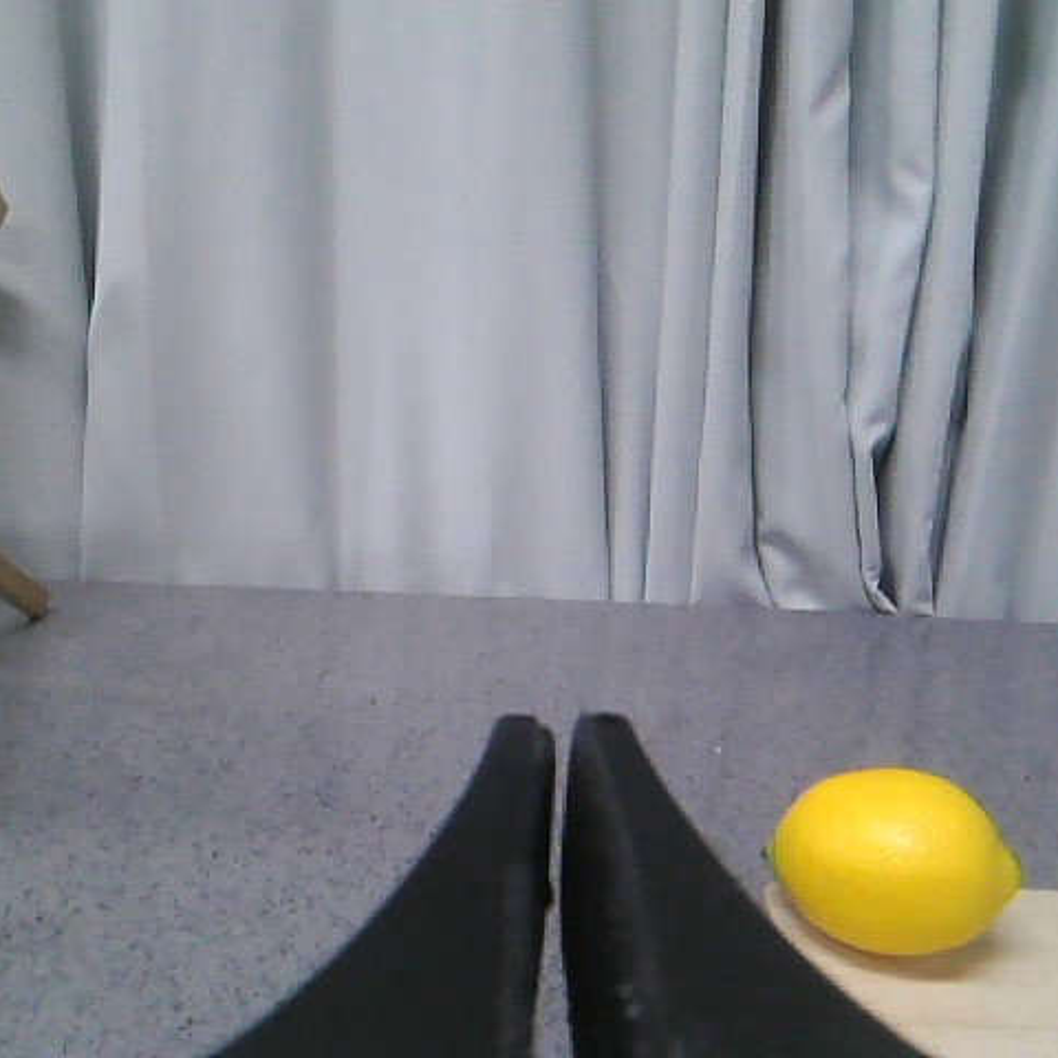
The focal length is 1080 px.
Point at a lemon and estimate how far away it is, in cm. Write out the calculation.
Position in the image: (887, 858)
Edge pixels: (825, 931), (963, 792)
Size in the image = √((963 − 825)² + (931 − 792)²) = 196 px
Real size ≈ 7.4 cm
Distance from the camera = focal length × real size ÷ size in the image = 1080 × 7.4 ÷ 196 = 40.8 cm
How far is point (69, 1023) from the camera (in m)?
0.393
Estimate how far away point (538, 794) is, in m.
0.095
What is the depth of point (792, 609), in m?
0.779
